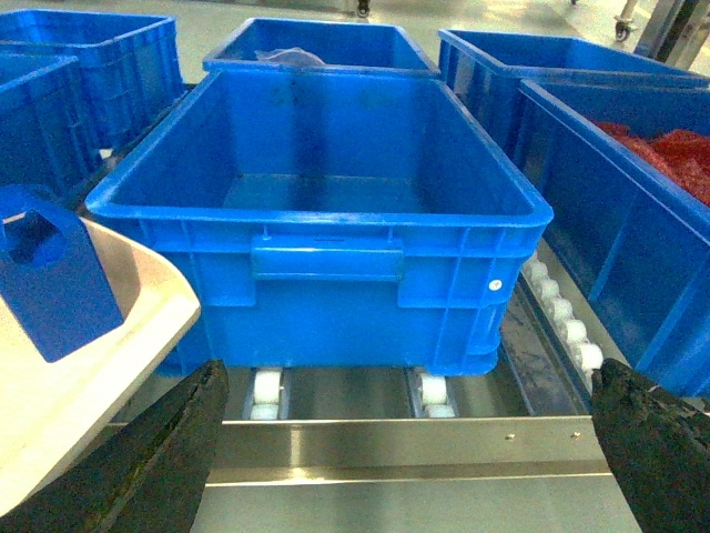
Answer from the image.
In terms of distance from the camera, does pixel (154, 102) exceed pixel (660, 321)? yes
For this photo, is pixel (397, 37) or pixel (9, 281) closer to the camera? pixel (9, 281)
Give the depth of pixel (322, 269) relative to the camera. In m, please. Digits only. 0.302
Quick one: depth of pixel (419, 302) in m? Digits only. 0.339
